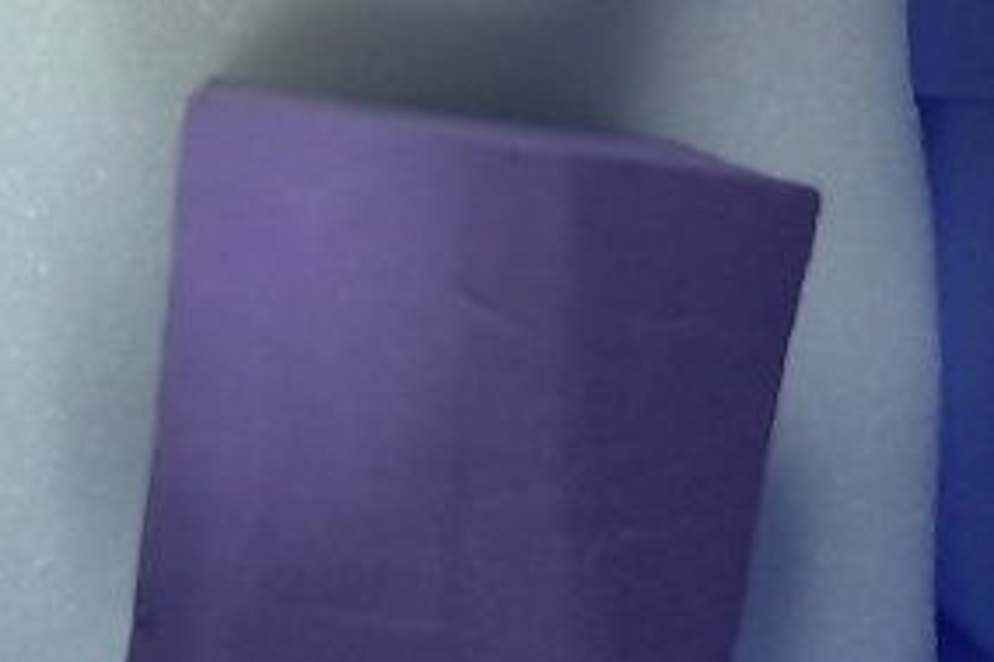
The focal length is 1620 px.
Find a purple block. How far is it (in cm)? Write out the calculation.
Position in the image: (474, 376)
Endpoints: (160, 414), (762, 479)
Size in the image = √((762 − 160)² + (479 − 414)²) = 605 px
True size ≈ 5.4 cm
Depth = focal length × true size / size in the image = 1620 × 5.4 / 605 = 14.5 cm
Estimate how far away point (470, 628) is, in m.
0.146
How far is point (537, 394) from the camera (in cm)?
14.3
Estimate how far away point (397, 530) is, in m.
0.144
